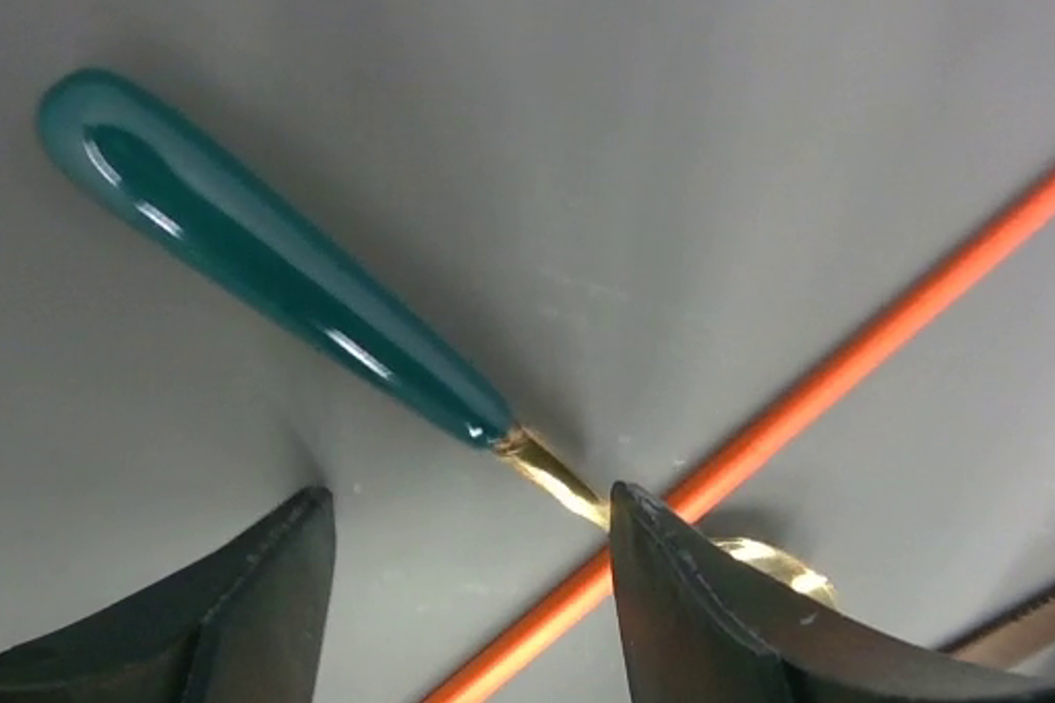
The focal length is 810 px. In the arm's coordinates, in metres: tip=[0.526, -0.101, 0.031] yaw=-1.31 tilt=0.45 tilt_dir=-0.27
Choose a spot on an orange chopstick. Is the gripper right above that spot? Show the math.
Orange chopstick: at (818, 391)
Where the gripper would land: (462, 485)
Gap right in the picture ≈ 0.071 m
Gap up in the picture ≈ 0.013 m
Picture right, in the arm's axes = (cos(yaw), sin(yaw)) = (cos(-1.31), sin(-1.31)) = (0.258, -0.966)
Picture up, in the arm's axes = (-sin(yaw), cos(yaw)) = (0.966, 0.258)
Move = gap right * picture right + gap up * picture up = 0.071 * (0.258, -0.966) + 0.013 * (0.966, 0.258) = (0.031, -0.065) m
Goal = tip + move = (0.526, -0.101) + (0.031, -0.065) = (0.557, -0.166) m
Length of the move = sqrt(0.031^2 + (-0.065)^2) = 0.072 m
Lined up (within 0.02 m)? 0.072 >= 0.02, so no
